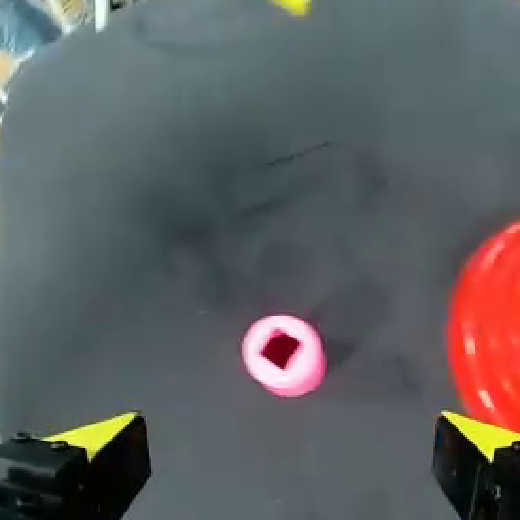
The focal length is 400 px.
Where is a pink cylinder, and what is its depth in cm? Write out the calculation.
Location: (282, 348)
Endpoints: (242, 356), (324, 356)
Size in the image = 324 - 242 = 82 px
Physical size ≈ 3.9 cm
Depth = focal length · physical size / size in the image = 400 · 3.9 / 82 = 19.0 cm
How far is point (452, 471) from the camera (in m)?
0.091
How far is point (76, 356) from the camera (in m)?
0.251
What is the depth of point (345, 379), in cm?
23.2
